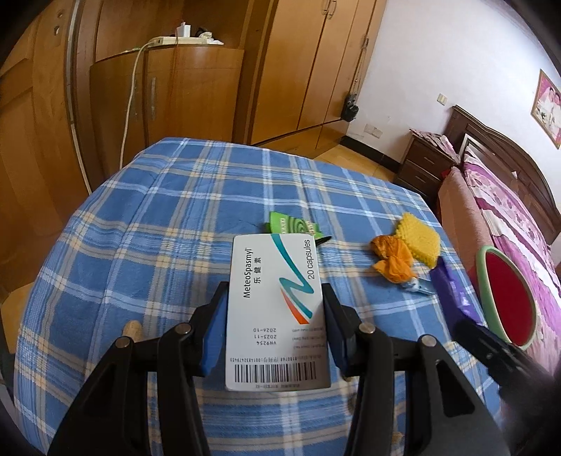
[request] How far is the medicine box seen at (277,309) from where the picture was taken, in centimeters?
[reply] Estimated at 10.1 centimeters.
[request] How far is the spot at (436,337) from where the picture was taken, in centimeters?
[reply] Estimated at 17.1 centimeters.
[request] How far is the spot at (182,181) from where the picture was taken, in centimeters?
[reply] Estimated at 26.5 centimeters.
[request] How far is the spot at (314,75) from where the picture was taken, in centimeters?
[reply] Estimated at 88.9 centimeters.
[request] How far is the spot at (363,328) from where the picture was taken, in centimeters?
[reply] Estimated at 7.6 centimeters.
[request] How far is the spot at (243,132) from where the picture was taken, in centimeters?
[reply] Estimated at 78.9 centimeters.
